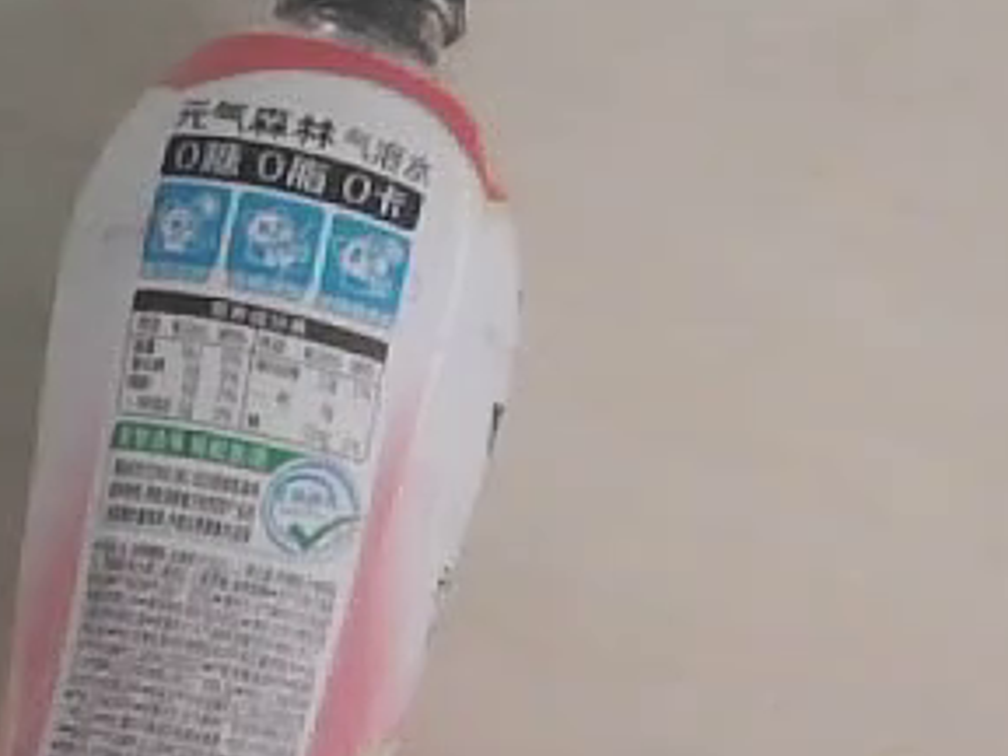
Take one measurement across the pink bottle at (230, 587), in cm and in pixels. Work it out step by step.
Real span ≈ 5.7 cm
Edge pixels: (24, 541), (428, 631)
Span in the image = √((428 - 24)² + (631 - 541)²) = 414 px
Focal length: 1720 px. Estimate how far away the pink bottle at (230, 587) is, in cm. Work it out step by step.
Distance from the camera = focal length × real span / span in the image = 1720 × 5.7 / 414 = 23.7 cm
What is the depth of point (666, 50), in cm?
32.4
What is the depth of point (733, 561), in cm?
31.7
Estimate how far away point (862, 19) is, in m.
0.331
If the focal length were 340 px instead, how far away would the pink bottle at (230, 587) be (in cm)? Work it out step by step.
Distance from the camera = focal length × real span / span in the image = 340 × 5.7 / 414 = 4.7 cm
